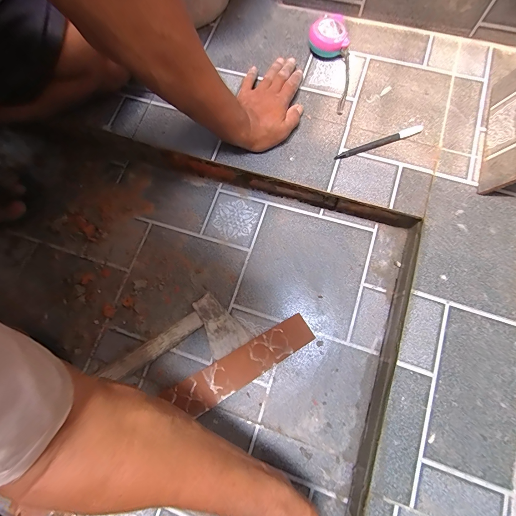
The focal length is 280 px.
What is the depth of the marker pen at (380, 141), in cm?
45.6
